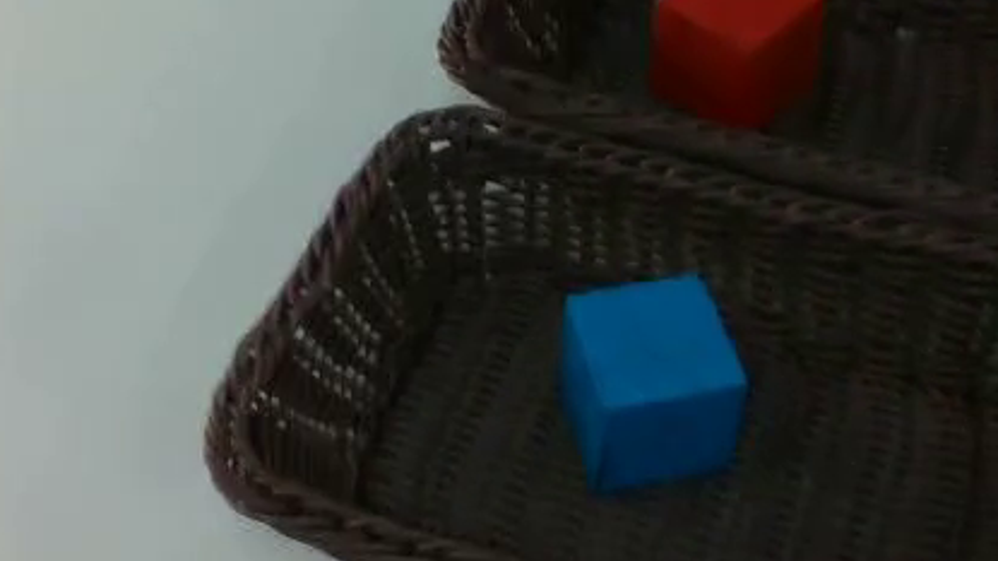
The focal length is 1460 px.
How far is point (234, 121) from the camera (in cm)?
66.5
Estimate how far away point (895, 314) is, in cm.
53.4
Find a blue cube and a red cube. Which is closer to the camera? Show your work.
Blue cube: at (655, 386), depth ≈ 47.7 cm
Red cube: at (737, 25), depth ≈ 58.7 cm
Compare the depths: 47.7 < 58.7
Answer: blue cube
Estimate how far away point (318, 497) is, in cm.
45.7
